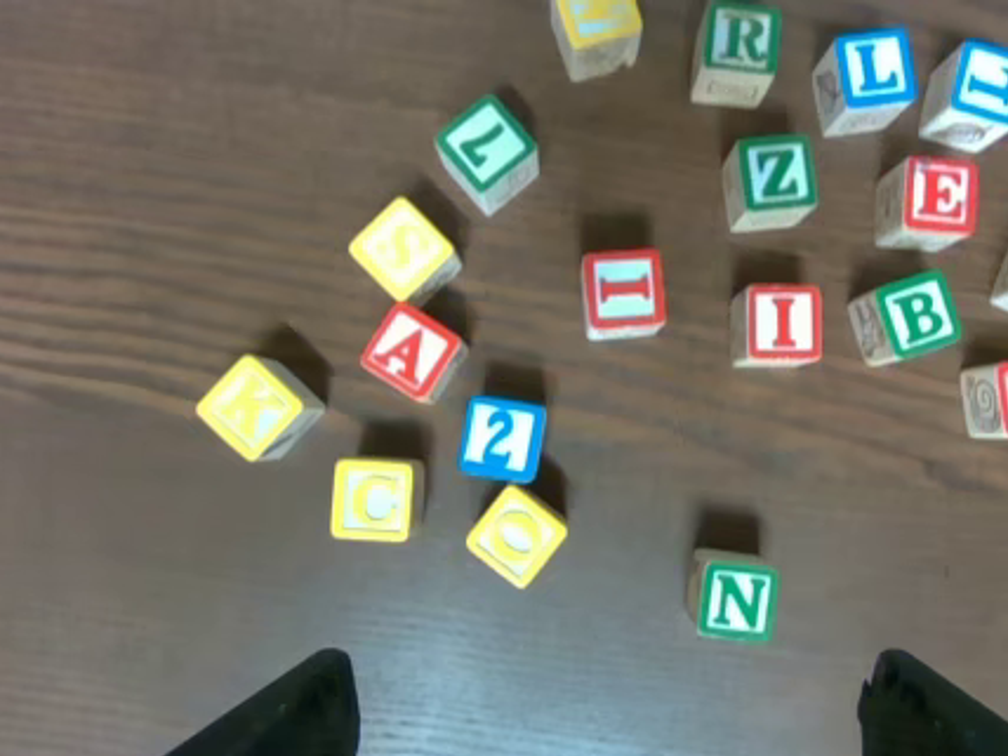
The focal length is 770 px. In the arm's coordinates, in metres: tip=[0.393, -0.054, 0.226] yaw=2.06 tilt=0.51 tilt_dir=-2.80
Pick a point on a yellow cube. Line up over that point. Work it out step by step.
Yellow cube: pixel (516, 538)
Spot straight below the gripper: (558, 535)
Gap right in the picture ≈ -0.016 m
Gap up in the picture ≈ -0.002 m
Picture right, in the arm's axes = (cos(yaw), sin(yaw)) = (cos(2.06), sin(2.06)) = (-0.470, 0.883)
Picture up, in the arm's axes = (-sin(yaw), cos(yaw)) = (-0.883, -0.470)
Move = gap right × picture right + gap up × picture up = -0.016 × (-0.470, 0.883) + (-0.002) × (-0.883, -0.470) = (0.009, -0.013) m
Target = tip + move = (0.393, -0.054) + (0.009, -0.013) = (0.402, -0.067) m
Distance to move = √(0.009² + (-0.013)²) = 0.016 m
Lined up before the move (within 0.02 m)? 0.016 < 0.02, so yes
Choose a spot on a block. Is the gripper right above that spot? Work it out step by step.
Block: pixel (260, 408)
Spot straight below the gripper: (558, 535)
Gap right in the picture ≈ -0.114 m
Gap up in the picture ≈ 0.047 m
Picture right, in the arm's axes = (cos(yaw), sin(yaw)) = (cos(2.06), sin(2.06)) = (-0.470, 0.883)
Picture up, in the arm's axes = (-sin(yaw), cos(yaw)) = (-0.883, -0.470)
Move = gap right × picture right + gap up × picture up = -0.114 × (-0.470, 0.883) + 0.047 × (-0.883, -0.470) = (0.012, -0.123) m
Target = tip + move = (0.393, -0.054) + (0.012, -0.123) = (0.405, -0.177) m
Distance to move = √(0.012² + (-0.123)²) = 0.124 m
Lined up (within 0.02 m)? 0.124 ≥ 0.02, so no
